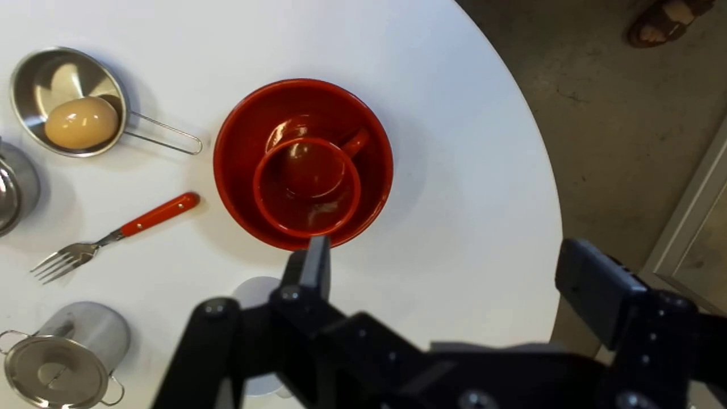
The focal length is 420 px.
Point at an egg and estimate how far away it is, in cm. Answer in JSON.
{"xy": [82, 122], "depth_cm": 37.2}
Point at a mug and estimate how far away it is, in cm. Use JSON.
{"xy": [309, 176], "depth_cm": 43.2}
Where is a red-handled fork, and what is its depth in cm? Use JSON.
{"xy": [159, 215], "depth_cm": 42.9}
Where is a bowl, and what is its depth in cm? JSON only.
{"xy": [242, 142], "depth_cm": 39.2}
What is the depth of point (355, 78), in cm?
40.5
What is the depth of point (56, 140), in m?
0.377
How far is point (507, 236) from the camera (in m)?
0.476
